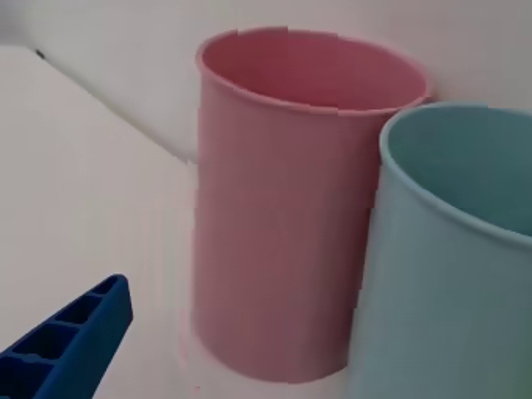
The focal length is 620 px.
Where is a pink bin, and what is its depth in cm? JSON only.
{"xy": [293, 202], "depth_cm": 38.8}
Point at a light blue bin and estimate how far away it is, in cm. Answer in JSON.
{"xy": [496, 327], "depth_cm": 28.9}
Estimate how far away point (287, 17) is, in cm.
55.2
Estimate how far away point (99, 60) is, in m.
0.807
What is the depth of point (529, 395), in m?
0.304
